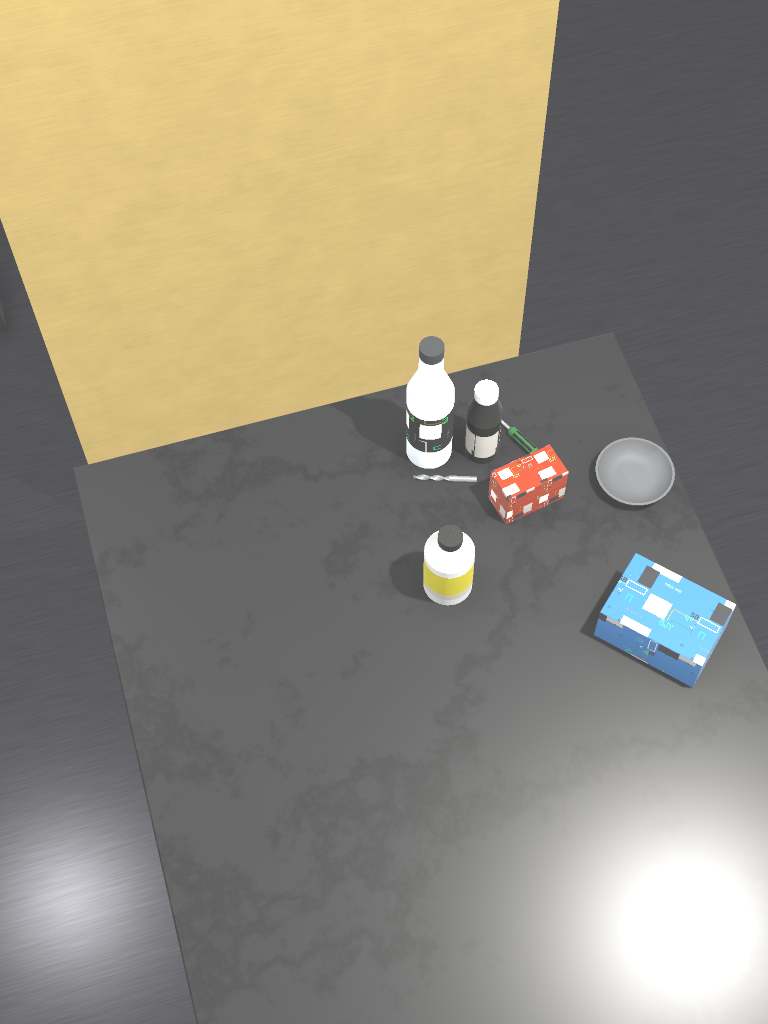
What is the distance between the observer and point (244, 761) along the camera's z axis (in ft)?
5.727

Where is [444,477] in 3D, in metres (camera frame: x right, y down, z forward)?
(0.079, -0.045, 1.926)

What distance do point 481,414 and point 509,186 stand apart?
0.537 meters

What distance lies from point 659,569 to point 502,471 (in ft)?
0.757

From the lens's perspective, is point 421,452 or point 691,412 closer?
point 421,452

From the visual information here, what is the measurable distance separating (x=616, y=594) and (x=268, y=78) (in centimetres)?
79.6

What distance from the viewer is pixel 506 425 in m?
1.961

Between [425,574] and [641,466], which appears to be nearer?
[425,574]

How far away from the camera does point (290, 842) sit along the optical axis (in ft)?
5.568

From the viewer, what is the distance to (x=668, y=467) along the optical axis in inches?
75.42

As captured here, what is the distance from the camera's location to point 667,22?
3.382 metres

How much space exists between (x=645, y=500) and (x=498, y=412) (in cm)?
22.6

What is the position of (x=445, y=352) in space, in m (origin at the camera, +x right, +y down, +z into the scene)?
(0.106, -0.276, 2.562)

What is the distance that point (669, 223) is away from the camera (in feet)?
10.145

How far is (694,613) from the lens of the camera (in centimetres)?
176.0

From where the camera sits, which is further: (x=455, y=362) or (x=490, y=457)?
(x=455, y=362)

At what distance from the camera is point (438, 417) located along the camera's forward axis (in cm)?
183.6
